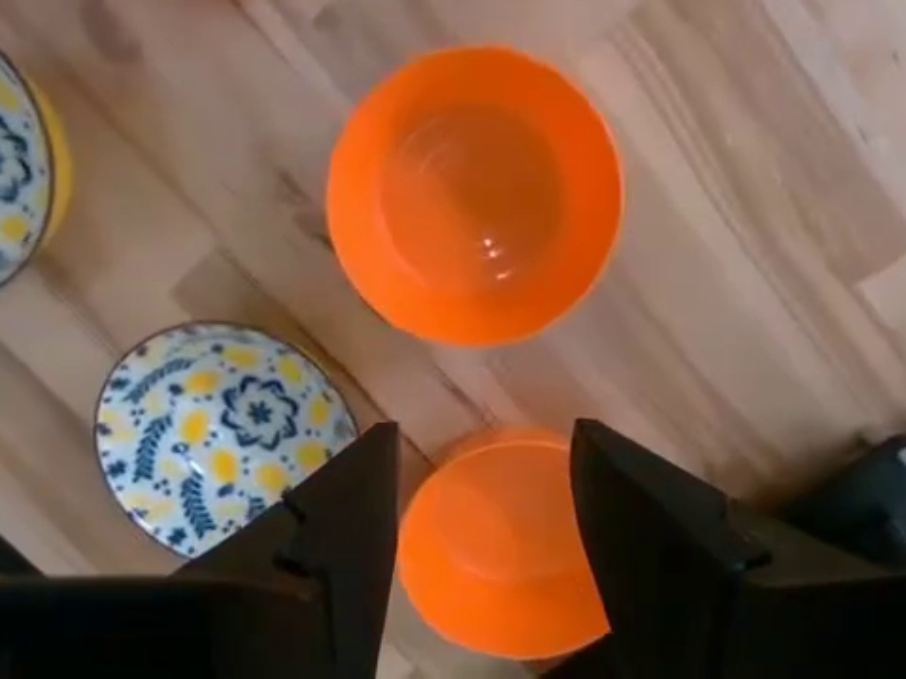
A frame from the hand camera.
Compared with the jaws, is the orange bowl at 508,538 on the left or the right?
Right
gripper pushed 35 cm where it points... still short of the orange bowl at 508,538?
No
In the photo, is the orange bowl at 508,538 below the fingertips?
Yes
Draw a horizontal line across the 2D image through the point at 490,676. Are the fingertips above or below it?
Above
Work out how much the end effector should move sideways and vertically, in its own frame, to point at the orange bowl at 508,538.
Right 2.9 cm, down 16.3 cm
